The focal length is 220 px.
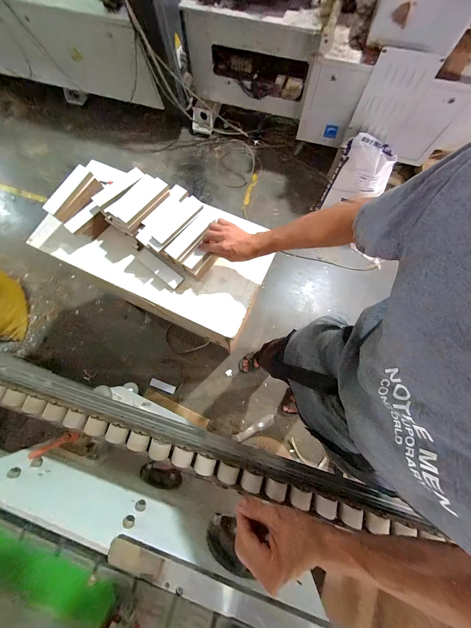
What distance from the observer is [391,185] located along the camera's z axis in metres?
1.69

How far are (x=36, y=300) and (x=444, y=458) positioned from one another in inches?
82.60

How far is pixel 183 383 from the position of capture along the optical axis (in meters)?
1.25

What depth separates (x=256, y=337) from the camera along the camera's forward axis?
131.8 centimetres

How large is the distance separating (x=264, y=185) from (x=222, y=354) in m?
1.36

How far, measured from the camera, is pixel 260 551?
0.27 m

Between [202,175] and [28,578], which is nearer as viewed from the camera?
[28,578]

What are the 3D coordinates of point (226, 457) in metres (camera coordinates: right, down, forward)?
(-0.016, 0.250, 0.381)

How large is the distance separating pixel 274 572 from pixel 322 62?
1896mm

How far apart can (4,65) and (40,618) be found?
2.83 meters

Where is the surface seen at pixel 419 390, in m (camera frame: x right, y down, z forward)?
(0.167, 0.070, 0.199)

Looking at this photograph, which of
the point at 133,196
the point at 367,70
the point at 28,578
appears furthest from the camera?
the point at 367,70

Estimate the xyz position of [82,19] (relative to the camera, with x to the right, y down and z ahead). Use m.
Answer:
(-0.876, -1.683, 1.247)

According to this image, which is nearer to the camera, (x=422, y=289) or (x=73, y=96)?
(x=422, y=289)

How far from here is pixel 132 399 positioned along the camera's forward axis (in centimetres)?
59.2

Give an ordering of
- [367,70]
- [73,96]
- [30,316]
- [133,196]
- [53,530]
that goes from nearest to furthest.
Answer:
[53,530]
[133,196]
[367,70]
[30,316]
[73,96]

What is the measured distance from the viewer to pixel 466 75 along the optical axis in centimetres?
119.5

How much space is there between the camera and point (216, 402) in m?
1.22

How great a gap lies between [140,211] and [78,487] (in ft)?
2.06

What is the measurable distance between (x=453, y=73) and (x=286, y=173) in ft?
3.19

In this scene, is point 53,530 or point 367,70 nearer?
point 53,530

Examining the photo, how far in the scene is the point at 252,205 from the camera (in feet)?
5.31

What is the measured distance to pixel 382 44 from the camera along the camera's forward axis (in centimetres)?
110.6
